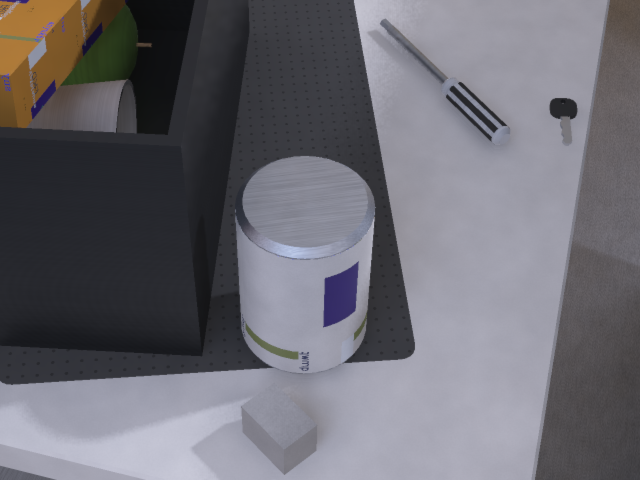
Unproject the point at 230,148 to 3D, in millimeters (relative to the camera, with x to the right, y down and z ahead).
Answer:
(-60, -61, 781)

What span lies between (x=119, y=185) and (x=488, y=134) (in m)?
0.310

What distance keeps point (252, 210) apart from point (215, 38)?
0.389 ft

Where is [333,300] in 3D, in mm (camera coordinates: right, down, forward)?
(7, 32, 622)

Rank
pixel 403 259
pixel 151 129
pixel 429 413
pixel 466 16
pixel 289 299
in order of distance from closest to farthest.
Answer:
pixel 289 299, pixel 429 413, pixel 403 259, pixel 151 129, pixel 466 16

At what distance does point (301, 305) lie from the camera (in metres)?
0.620

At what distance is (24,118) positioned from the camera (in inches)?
24.57

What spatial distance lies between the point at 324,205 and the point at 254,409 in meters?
0.116

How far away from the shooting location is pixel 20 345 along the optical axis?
2.234 feet

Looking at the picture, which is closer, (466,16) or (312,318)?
(312,318)

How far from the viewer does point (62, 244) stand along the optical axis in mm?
610

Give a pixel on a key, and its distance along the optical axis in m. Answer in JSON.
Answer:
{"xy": [564, 113], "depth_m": 0.819}

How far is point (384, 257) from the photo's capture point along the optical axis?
2.401ft

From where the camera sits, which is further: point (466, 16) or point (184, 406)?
point (466, 16)

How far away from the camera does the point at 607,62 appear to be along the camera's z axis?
2.260 m

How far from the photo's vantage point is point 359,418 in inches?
25.74

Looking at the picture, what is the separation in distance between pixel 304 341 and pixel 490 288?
5.42 inches

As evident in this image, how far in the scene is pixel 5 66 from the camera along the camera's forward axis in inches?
23.86

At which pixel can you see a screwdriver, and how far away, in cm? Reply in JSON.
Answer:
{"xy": [457, 93], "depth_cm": 81.4}
